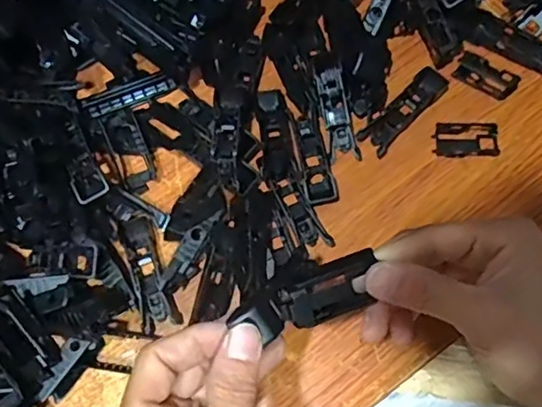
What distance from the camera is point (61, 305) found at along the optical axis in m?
0.303

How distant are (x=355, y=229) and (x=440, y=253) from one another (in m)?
0.095

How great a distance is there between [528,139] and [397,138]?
0.267ft

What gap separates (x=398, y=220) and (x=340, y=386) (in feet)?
0.340

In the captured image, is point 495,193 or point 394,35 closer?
point 495,193

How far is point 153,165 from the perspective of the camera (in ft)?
1.189

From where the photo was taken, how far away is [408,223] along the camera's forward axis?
0.339 m

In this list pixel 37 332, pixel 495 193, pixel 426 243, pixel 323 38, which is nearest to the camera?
pixel 426 243

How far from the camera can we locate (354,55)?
1.123ft

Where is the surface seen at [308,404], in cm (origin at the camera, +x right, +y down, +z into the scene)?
(2.1, 11.0, 30.8)

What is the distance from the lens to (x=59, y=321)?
0.306m

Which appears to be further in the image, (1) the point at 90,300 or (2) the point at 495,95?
(2) the point at 495,95

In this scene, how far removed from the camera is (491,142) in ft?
1.154

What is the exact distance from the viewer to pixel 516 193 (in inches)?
13.50

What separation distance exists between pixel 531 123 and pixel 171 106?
232 mm

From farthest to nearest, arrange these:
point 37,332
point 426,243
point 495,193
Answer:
point 495,193
point 37,332
point 426,243

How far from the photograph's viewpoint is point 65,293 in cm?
30.6

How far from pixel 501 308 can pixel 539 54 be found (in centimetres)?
21.1

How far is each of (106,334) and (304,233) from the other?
5.10 inches

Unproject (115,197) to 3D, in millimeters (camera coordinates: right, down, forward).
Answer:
(-95, -3, 344)

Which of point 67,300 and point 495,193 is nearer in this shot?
point 67,300

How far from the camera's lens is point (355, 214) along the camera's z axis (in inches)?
13.70

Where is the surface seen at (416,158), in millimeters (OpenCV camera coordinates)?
(91, -28, 355)
